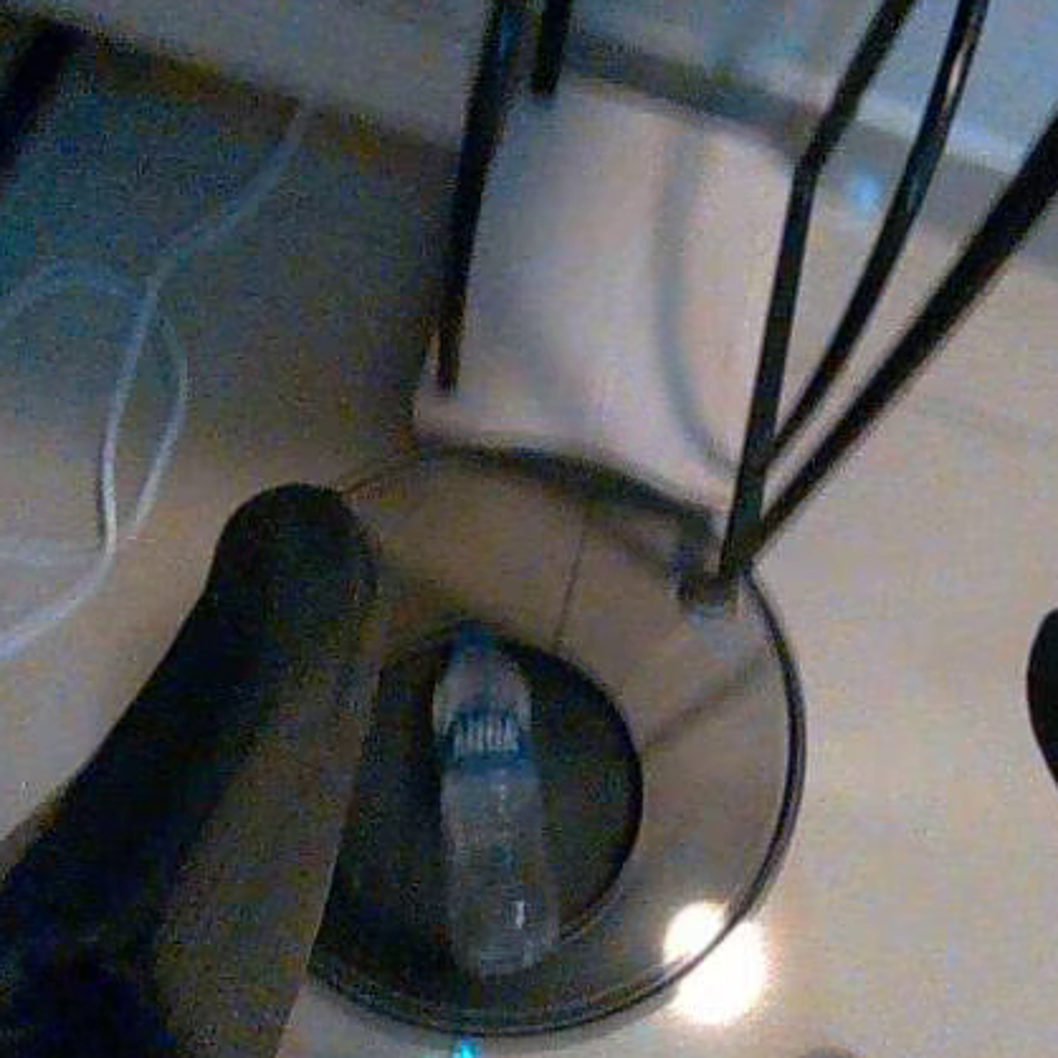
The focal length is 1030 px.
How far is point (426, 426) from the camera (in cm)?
66.6
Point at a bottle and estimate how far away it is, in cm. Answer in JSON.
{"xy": [502, 887], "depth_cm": 54.5}
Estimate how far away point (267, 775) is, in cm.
6.9
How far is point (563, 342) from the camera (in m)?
0.69
